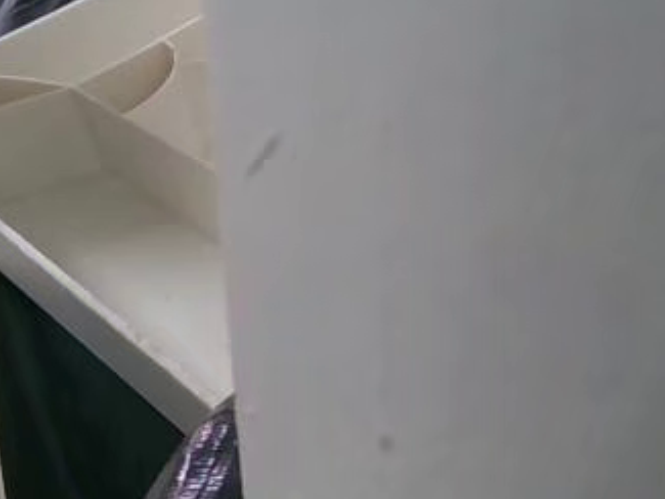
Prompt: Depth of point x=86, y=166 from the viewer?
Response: 230 mm

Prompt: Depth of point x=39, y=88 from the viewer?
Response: 229 mm

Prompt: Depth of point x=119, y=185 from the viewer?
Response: 225 mm

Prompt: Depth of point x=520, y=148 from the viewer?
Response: 48 mm

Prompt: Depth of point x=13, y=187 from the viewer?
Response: 222 mm

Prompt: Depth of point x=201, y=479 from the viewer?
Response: 67 mm

